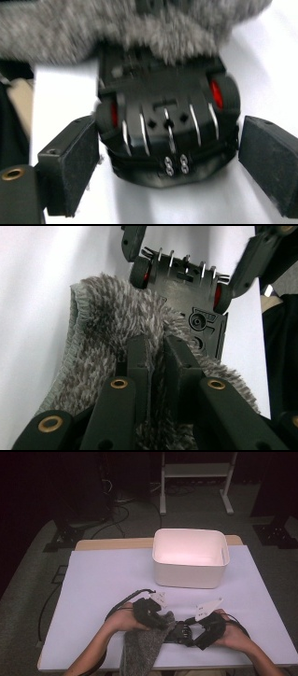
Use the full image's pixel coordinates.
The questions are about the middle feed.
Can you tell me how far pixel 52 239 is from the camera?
0.521 ft

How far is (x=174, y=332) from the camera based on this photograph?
98 millimetres

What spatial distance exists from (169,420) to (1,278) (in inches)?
5.88

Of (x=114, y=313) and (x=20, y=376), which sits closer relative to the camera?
(x=114, y=313)

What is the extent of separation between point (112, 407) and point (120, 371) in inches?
0.92

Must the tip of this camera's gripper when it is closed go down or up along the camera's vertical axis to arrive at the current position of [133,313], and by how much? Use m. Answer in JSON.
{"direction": "up", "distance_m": 0.019}

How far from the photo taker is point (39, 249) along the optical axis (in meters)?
0.153

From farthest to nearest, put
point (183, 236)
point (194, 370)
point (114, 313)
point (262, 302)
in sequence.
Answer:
1. point (262, 302)
2. point (183, 236)
3. point (114, 313)
4. point (194, 370)

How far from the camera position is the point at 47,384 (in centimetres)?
12.8

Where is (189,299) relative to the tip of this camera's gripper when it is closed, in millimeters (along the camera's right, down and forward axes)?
(20, -29, 1)

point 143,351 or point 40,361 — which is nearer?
point 143,351

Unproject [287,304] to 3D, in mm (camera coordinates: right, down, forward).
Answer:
(219, -54, 332)

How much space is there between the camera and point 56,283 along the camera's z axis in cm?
14.9

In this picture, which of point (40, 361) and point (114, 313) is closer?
point (114, 313)

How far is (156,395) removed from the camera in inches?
3.55

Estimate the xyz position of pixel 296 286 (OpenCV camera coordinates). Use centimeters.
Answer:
(82.8, -29.1, 118.0)

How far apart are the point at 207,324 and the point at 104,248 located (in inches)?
4.42

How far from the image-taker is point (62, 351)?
0.136 m

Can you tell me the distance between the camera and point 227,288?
0.123 metres

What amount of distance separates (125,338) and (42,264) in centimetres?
10.8

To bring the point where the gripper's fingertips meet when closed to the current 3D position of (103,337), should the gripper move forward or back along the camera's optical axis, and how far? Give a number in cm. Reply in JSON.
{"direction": "back", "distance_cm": 1.8}

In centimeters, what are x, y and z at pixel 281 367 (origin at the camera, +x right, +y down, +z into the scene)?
(16.5, 3.7, 26.0)

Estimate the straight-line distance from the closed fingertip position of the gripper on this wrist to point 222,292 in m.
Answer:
0.051

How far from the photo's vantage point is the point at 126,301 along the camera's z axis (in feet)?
0.313

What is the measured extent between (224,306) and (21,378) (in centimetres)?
13.3

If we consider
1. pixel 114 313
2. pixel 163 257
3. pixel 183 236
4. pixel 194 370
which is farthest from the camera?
pixel 183 236

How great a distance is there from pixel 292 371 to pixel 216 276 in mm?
200
